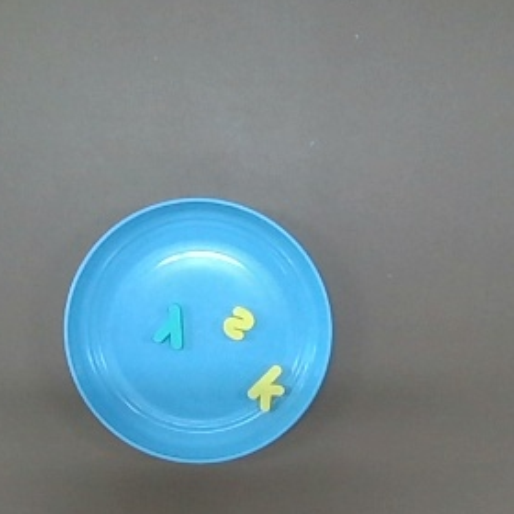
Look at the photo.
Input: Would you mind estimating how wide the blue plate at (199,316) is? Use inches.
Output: About 8 in, judging by the image.
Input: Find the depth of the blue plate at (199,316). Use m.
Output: Maybe 0.54 m.
